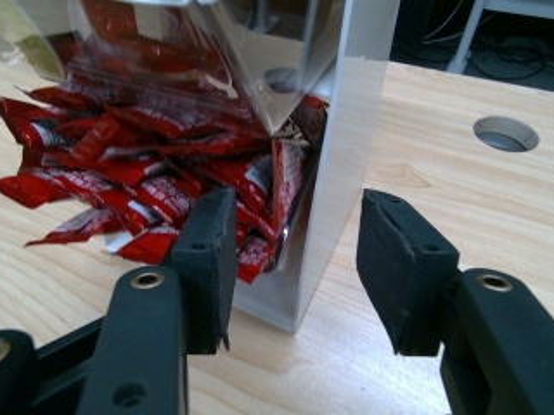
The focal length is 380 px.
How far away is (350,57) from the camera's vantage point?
133 millimetres

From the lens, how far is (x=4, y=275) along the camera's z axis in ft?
0.775

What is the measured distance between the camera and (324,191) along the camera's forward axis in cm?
16.2

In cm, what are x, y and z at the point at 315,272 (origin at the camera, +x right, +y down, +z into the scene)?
(2.1, 3.5, 20.6)

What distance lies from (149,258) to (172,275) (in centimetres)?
5.7

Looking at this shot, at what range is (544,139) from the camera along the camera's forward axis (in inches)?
12.24

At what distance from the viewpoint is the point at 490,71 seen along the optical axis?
1.557 metres

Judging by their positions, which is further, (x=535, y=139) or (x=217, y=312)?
(x=535, y=139)

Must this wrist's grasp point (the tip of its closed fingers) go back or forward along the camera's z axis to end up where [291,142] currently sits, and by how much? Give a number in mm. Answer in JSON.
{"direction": "forward", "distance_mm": 28}

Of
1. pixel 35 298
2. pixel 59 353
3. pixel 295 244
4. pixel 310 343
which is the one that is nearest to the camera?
pixel 59 353

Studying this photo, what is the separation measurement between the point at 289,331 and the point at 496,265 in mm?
133

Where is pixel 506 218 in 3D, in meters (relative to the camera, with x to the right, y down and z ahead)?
(0.154, 0.008, 0.256)

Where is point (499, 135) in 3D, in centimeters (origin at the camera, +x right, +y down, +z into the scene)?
(20.0, -6.5, 34.2)

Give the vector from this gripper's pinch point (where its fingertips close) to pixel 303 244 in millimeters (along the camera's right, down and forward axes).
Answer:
(6, 11, 62)

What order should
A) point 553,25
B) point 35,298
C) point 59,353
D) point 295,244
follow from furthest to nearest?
point 553,25 → point 35,298 → point 295,244 → point 59,353

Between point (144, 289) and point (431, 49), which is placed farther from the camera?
point (431, 49)

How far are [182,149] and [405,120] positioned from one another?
0.259 metres

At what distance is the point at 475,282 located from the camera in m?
0.070

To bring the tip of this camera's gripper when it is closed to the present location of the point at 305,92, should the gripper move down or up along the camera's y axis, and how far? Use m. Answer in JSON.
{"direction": "up", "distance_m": 0.045}

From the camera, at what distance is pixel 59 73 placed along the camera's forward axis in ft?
0.419

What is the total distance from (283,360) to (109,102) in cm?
14.8

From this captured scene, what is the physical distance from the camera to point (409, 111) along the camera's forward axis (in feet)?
1.120

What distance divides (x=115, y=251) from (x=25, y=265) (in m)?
0.059

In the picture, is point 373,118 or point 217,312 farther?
point 373,118

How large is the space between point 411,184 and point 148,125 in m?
0.215

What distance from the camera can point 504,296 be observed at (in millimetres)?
67

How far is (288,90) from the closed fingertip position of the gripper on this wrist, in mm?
42
